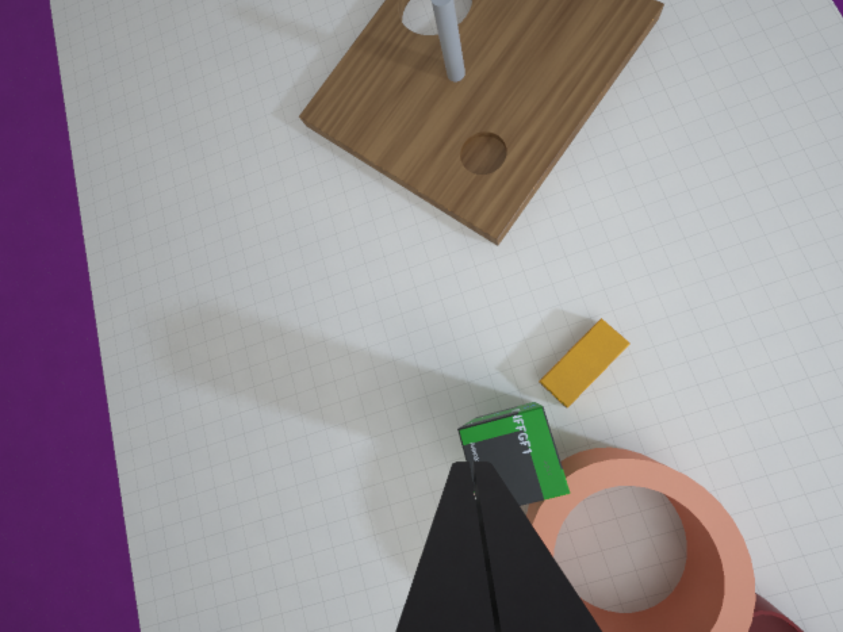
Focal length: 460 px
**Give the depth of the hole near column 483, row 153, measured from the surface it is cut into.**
0.6 cm

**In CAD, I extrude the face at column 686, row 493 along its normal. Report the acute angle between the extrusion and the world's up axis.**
0 degrees

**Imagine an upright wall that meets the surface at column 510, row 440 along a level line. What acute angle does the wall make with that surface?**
90 degrees

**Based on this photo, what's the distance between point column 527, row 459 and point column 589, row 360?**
10.4 cm

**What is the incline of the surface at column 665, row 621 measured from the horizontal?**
90 degrees

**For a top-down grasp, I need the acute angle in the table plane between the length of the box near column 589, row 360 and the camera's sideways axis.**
44 degrees

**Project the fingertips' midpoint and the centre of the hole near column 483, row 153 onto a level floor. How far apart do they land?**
17.7 cm

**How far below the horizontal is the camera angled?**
75 degrees

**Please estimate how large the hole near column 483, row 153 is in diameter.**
3.1 cm

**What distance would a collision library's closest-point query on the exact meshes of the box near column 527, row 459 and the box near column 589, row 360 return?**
1.1 cm

